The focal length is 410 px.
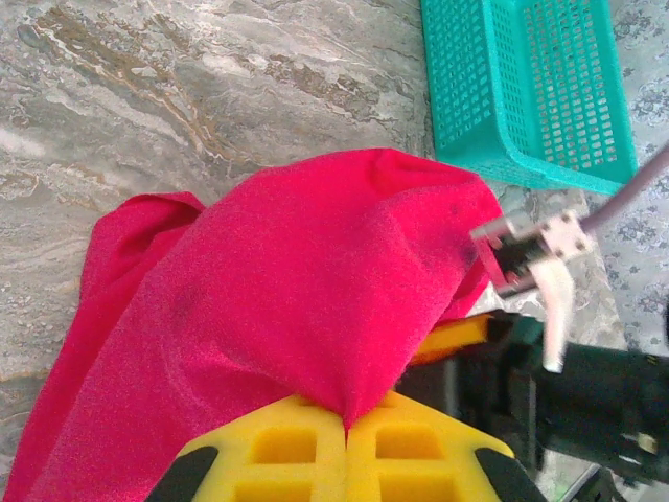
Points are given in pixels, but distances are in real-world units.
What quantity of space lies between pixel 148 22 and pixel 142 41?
0.017 meters

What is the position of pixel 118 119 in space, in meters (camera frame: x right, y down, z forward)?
(-0.149, -0.089, 0.275)

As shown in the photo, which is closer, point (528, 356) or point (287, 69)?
point (528, 356)

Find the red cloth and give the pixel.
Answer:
(282, 303)

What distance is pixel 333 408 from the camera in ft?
0.247

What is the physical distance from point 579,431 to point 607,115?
1.458ft

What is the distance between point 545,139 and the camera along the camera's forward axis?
1.783ft

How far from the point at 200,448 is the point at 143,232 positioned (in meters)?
0.224

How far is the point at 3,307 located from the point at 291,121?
238 mm

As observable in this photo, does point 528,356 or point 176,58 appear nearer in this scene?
point 528,356

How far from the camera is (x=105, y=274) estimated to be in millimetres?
242

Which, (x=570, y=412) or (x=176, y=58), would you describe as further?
(x=176, y=58)

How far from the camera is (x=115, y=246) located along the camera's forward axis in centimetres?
24.8

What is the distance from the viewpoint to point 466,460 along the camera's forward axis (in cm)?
5.9

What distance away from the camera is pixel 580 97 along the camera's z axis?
515 millimetres

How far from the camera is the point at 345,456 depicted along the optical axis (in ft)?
0.200

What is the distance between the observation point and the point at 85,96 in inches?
10.46

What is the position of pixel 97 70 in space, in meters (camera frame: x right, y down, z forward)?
(-0.163, -0.122, 0.273)
